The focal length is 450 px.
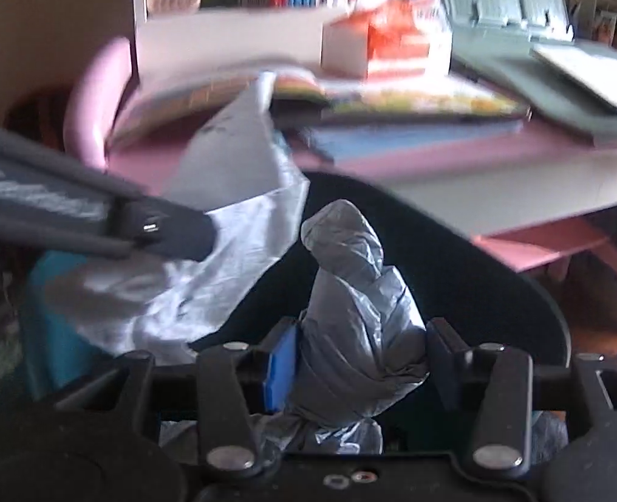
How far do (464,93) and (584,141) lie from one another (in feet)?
0.44

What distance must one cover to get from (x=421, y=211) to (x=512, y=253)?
928mm

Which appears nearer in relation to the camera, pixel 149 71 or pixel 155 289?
pixel 155 289

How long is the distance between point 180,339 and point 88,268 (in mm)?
48

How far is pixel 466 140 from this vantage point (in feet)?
1.19

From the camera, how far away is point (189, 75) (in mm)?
493

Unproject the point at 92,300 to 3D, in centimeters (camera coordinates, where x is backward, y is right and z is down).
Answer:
(-15.5, -8.1, 1.9)

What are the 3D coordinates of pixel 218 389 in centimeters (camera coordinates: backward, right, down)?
(-8.1, -1.7, 2.6)

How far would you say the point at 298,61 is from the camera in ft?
1.74

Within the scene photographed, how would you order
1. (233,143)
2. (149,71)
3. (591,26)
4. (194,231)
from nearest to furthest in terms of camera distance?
(194,231)
(233,143)
(149,71)
(591,26)

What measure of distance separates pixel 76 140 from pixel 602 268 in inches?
54.19

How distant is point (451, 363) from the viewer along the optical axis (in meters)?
0.10

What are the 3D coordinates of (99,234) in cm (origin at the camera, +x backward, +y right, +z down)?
(-9.1, -4.6, -0.3)

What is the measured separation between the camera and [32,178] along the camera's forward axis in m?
0.07

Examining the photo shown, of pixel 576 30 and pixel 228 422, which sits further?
pixel 576 30

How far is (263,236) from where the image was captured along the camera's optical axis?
17.2 centimetres

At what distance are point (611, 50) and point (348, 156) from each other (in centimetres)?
73.1

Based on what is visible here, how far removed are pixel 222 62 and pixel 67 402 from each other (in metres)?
0.56

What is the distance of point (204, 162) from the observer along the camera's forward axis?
15.3 centimetres

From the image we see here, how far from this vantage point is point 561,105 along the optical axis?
0.41 meters

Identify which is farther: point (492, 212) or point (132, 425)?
point (492, 212)

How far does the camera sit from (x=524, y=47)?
58.4 centimetres

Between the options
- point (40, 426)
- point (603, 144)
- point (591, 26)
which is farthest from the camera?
point (591, 26)
